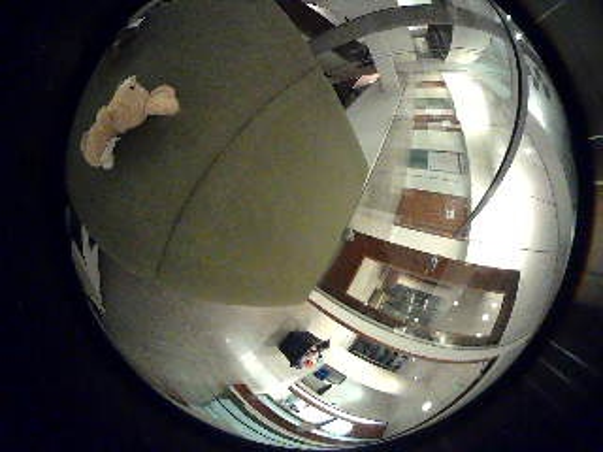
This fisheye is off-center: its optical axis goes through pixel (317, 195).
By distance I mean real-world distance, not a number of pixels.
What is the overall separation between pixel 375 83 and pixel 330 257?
19.752 ft

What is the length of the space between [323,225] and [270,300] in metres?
0.318

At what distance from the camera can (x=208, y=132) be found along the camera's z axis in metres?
0.205

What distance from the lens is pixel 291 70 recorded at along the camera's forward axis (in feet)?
0.987

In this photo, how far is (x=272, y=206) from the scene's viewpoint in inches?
13.19

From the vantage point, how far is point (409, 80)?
11.316 feet

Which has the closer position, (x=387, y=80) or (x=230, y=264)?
(x=230, y=264)

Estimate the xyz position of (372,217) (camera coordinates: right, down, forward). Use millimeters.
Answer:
(746, 345, 1824)

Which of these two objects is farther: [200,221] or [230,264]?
[230,264]

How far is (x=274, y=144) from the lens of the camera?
1.022 ft

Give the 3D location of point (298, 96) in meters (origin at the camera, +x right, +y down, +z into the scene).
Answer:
(-0.051, -0.259, 0.335)

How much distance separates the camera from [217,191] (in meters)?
0.236

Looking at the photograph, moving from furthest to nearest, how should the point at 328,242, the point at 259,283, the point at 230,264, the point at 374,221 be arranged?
1. the point at 374,221
2. the point at 328,242
3. the point at 259,283
4. the point at 230,264

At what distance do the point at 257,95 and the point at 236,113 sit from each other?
6.8 cm

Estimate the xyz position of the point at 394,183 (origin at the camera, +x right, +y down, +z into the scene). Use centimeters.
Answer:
(135.8, -15.0, 227.2)

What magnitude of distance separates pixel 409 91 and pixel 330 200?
17.137 feet

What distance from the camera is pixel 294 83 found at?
0.320 meters

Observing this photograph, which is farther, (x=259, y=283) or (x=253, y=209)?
(x=259, y=283)

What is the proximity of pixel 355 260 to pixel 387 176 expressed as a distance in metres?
1.507

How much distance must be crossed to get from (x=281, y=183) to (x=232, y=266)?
23.5 centimetres

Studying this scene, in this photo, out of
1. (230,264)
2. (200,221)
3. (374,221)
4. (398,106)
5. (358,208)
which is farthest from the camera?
(398,106)

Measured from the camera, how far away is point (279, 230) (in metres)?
0.362

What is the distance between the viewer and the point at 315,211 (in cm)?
46.0
